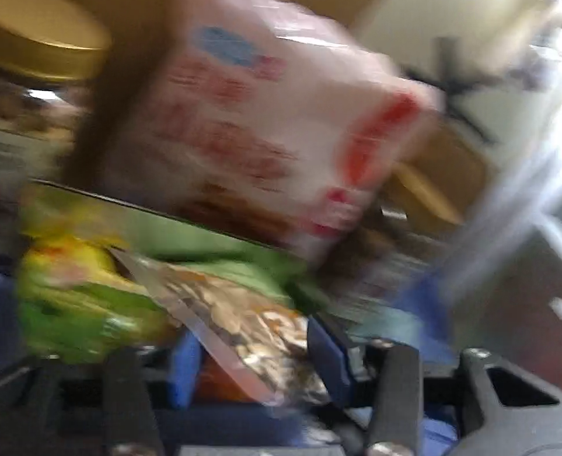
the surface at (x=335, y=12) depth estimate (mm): 304
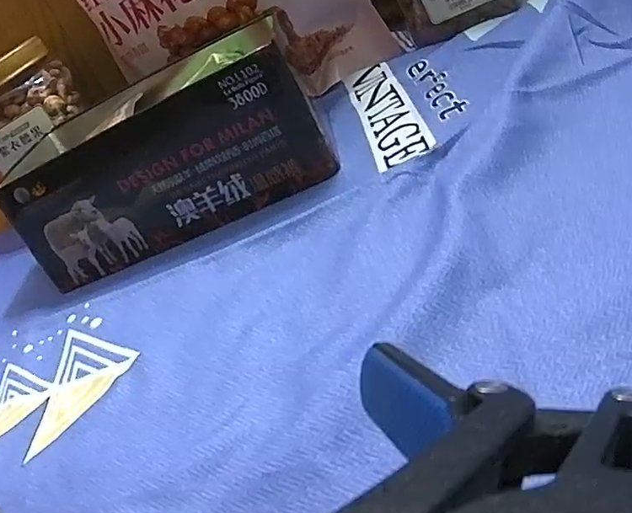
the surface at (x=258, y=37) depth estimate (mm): 417
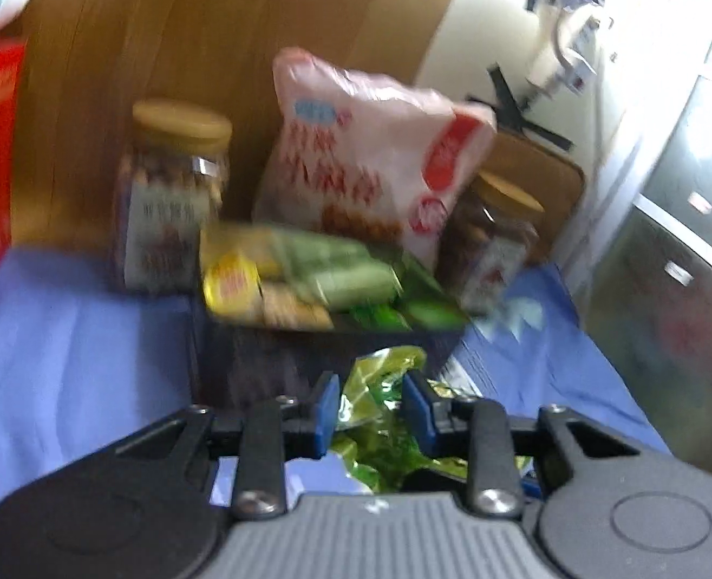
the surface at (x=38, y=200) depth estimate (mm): 299
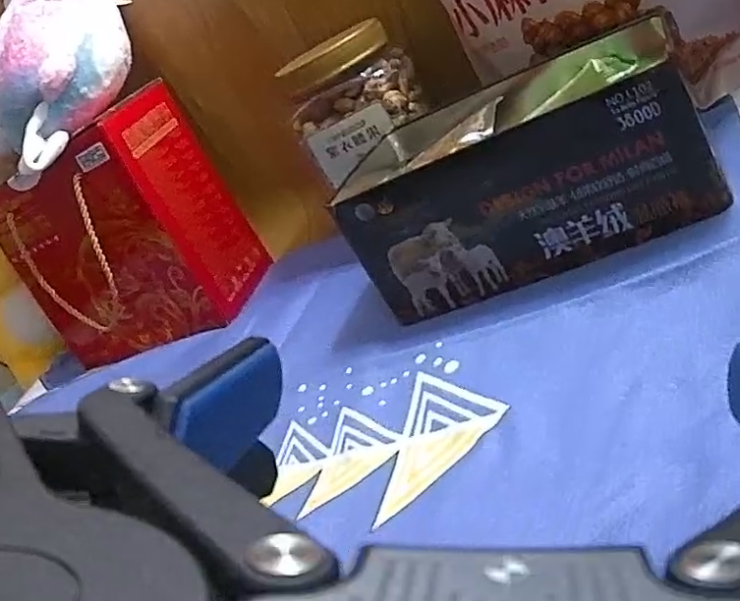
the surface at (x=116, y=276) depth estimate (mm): 599
